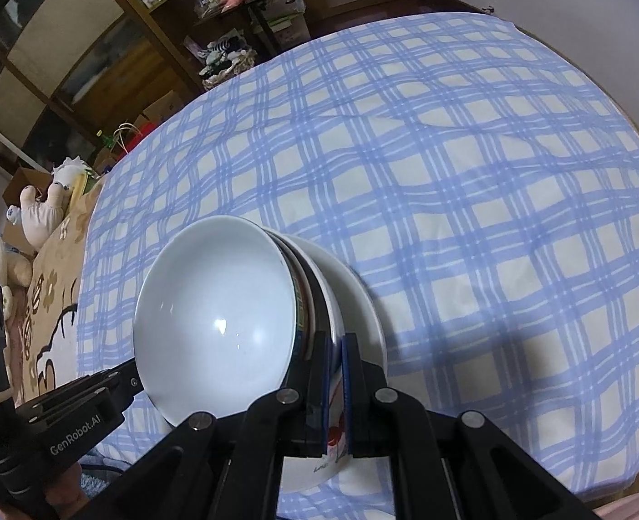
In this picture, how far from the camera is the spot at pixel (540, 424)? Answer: ~4.6 inches
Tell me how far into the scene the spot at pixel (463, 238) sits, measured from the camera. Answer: ~7.0 inches
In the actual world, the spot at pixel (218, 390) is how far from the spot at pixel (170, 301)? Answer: ~2.5 inches
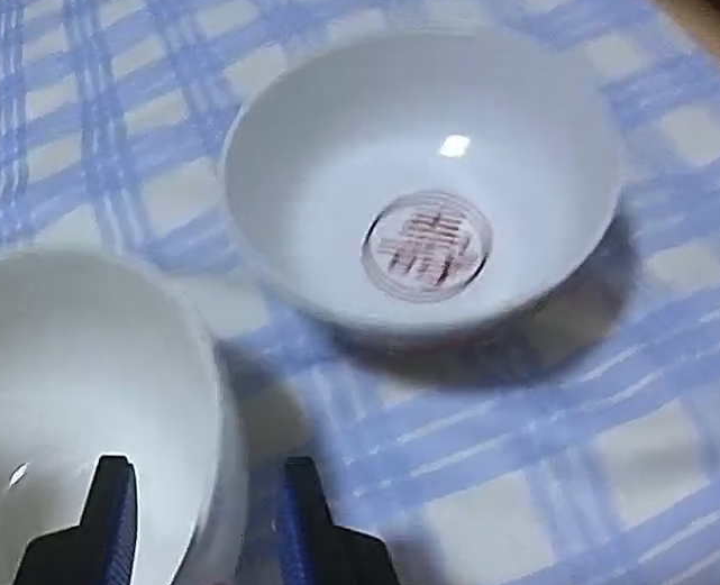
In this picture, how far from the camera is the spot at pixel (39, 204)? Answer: ~10.6 inches
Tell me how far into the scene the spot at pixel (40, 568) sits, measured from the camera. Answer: ~3.1 inches
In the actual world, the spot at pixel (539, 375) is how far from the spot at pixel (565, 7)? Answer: ~7.9 inches
